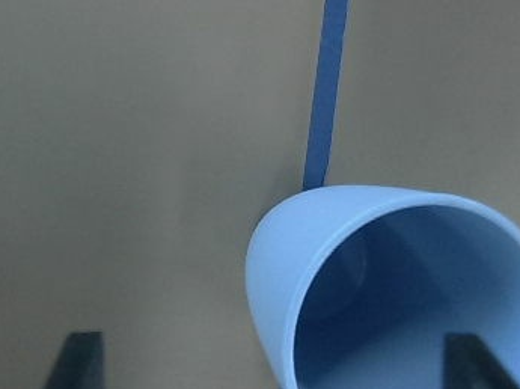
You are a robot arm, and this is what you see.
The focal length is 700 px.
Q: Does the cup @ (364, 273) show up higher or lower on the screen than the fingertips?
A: The cup @ (364, 273) is higher in the image.
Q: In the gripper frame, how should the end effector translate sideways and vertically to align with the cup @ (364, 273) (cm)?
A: Move the gripper 4.7 cm to the right and 2.2 cm down.
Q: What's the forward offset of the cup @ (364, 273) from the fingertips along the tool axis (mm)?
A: Something like 122 mm.
